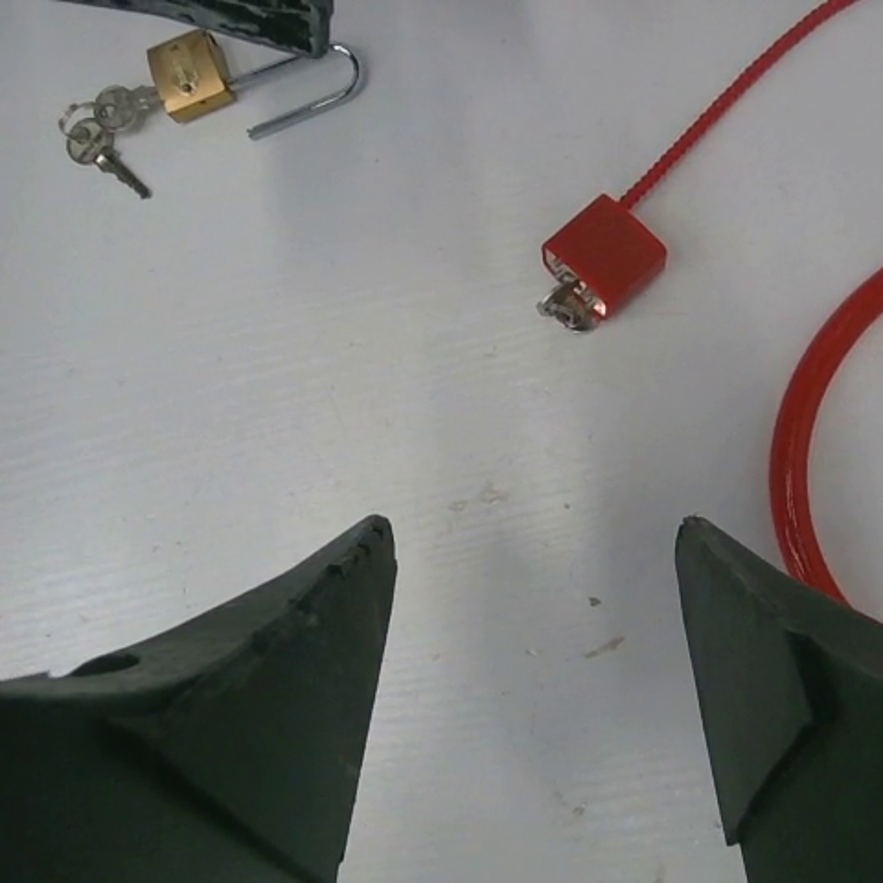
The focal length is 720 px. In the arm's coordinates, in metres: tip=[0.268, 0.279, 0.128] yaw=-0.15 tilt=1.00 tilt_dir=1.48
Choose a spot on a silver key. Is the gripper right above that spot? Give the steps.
Silver key: at (89, 142)
Going straight down, the gripper lands at: (566, 530)
Error right in the picture ≈ -0.194 m
Error up in the picture ≈ 0.156 m
Picture right, in the arm's axes = (cos(yaw), sin(yaw)) = (cos(-0.15), sin(-0.15)) = (0.989, -0.149)
Picture up, in the arm's axes = (-sin(yaw), cos(yaw)) = (0.149, 0.989)
Move = error right × picture right + error up × picture up = -0.194 × (0.989, -0.149) + 0.156 × (0.149, 0.989) = (-0.169, 0.183) m
Target = tip + move = (0.268, 0.279) + (-0.169, 0.183) = (0.099, 0.462) m
Distance to move = √((-0.169)² + 0.183²) = 0.249 m
Lined up (within 0.02 m)? 0.249 ≥ 0.02, so no
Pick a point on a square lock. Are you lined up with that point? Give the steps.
Square lock: at (192, 74)
Going straight down, the gripper lands at: (566, 530)
Error right in the picture ≈ -0.147 m
Error up in the picture ≈ 0.177 m
Picture right, in the arm's axes = (cos(yaw), sin(yaw)) = (cos(-0.15), sin(-0.15)) = (0.989, -0.149)
Picture up, in the arm's axes = (-sin(yaw), cos(yaw)) = (0.149, 0.989)
Move = error right × picture right + error up × picture up = -0.147 × (0.989, -0.149) + 0.177 × (0.149, 0.989) = (-0.119, 0.197) m
Target = tip + move = (0.268, 0.279) + (-0.119, 0.197) = (0.149, 0.476) m
Distance to move = √((-0.119)² + 0.197²) = 0.230 m
Lined up (within 0.02 m)? 0.230 ≥ 0.02, so no
